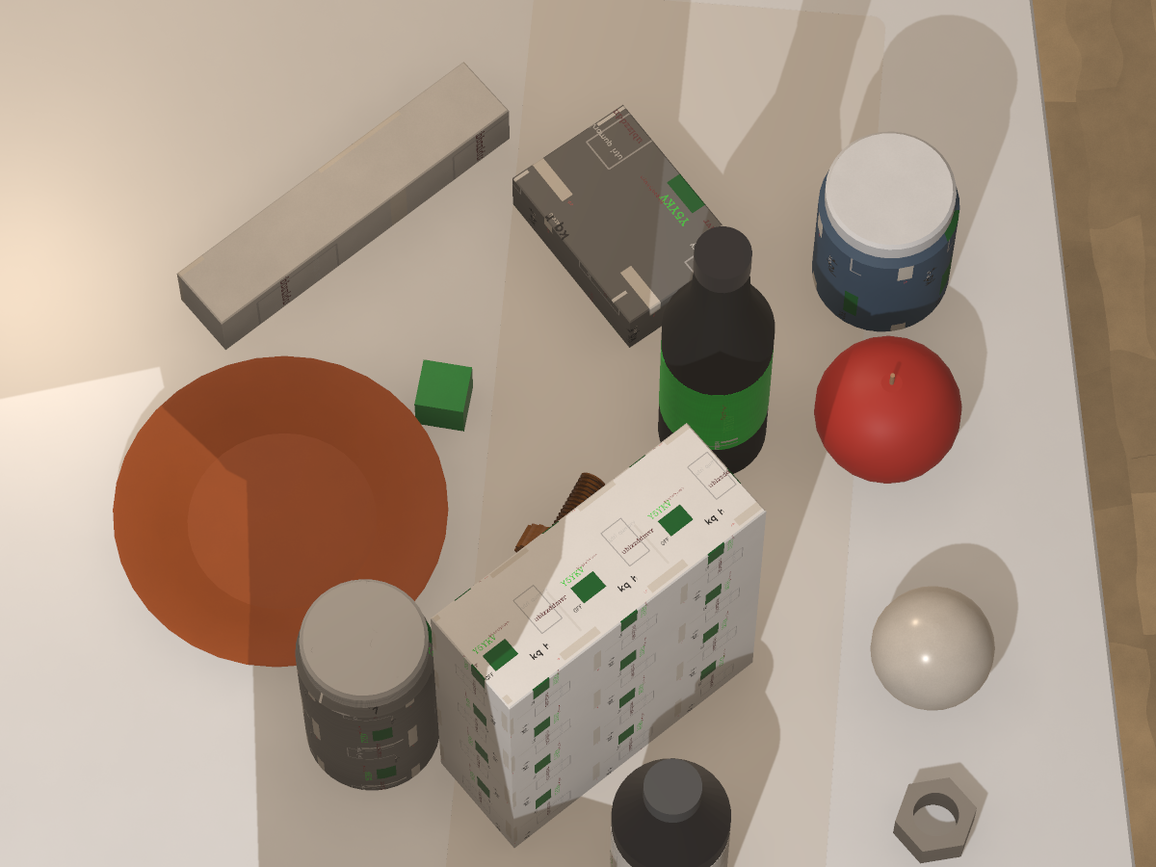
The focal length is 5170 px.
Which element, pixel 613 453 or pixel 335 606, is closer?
pixel 335 606

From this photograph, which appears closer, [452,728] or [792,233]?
[452,728]

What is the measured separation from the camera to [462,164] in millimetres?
2910

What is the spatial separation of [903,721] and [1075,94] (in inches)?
38.02

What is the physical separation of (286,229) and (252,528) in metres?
0.169

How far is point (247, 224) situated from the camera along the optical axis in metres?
2.868

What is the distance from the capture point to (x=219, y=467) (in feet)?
9.342

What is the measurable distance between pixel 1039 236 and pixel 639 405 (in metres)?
0.248

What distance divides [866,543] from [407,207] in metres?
0.323

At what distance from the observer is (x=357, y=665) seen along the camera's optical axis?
265.6 cm

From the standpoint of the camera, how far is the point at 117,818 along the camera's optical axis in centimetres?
277.3

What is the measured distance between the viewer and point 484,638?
2.577 meters

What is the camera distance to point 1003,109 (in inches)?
115.65

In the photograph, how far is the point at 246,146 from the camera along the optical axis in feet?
9.607

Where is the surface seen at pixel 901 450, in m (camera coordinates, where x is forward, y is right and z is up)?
(2.792, 0.175, -0.009)

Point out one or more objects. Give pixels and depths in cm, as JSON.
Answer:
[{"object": "box", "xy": [598, 634], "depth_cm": 257.7}, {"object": "plate", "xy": [275, 502], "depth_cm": 284.0}]

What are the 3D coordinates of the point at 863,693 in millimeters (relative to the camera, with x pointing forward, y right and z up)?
(2801, 155, -141)
